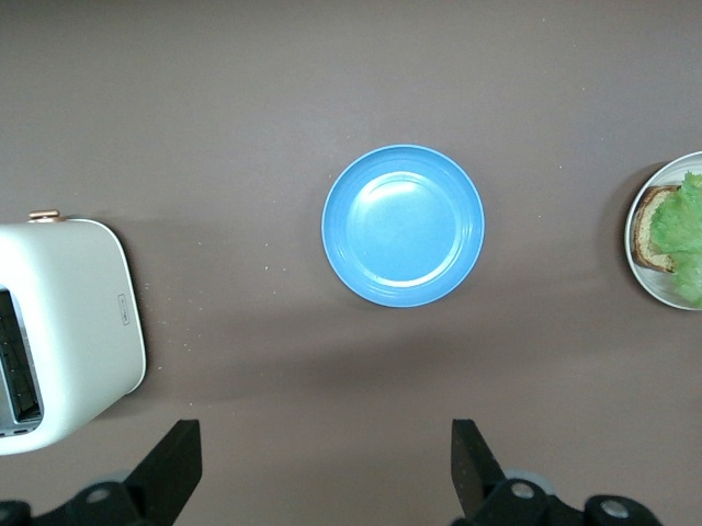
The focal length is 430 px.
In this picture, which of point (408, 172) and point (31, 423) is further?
point (408, 172)

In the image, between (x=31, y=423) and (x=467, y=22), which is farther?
(x=467, y=22)

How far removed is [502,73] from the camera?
0.52m

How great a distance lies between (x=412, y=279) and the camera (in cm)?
54.3

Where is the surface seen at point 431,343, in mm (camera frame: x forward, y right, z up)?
(561, 102, -100)

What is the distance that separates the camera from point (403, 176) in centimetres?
52.5

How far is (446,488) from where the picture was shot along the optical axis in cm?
58.7

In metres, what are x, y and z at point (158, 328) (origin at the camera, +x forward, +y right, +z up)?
(0.557, -0.258, -0.080)

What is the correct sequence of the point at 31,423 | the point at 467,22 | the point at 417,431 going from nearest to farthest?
the point at 31,423 → the point at 467,22 → the point at 417,431

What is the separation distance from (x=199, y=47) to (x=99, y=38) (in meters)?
0.12

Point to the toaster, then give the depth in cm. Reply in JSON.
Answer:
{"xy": [65, 318], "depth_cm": 41.1}

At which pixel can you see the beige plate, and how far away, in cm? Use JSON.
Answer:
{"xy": [643, 274], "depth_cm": 53.8}

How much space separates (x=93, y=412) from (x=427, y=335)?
39.4 centimetres

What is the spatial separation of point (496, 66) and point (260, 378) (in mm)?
498

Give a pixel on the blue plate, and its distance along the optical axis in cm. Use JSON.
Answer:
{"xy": [404, 226], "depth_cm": 53.5}

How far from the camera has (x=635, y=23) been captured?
20.20 inches

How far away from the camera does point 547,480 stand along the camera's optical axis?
58.6 cm

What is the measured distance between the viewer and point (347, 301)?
554 mm

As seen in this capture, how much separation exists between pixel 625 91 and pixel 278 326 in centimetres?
52.8

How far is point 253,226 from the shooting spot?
0.54 m
